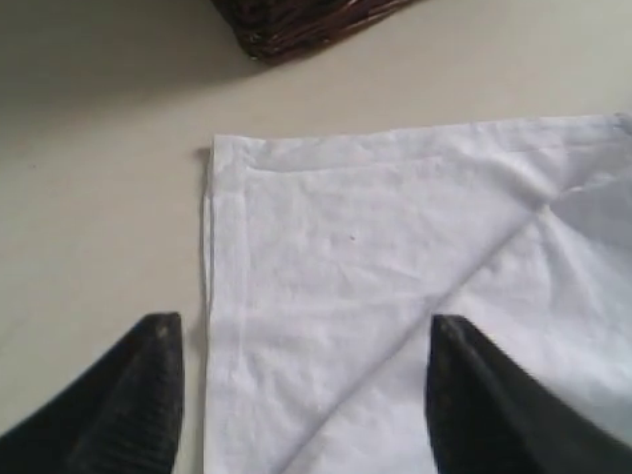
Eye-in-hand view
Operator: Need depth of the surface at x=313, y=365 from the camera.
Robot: 382 millimeters.
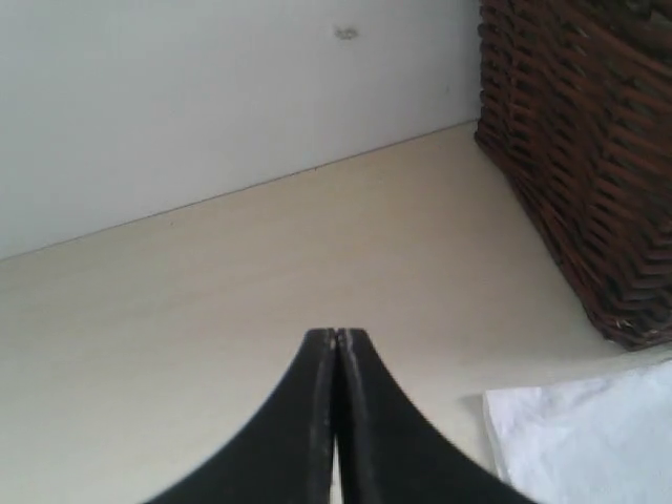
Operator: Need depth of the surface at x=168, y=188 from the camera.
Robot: 456 millimeters.
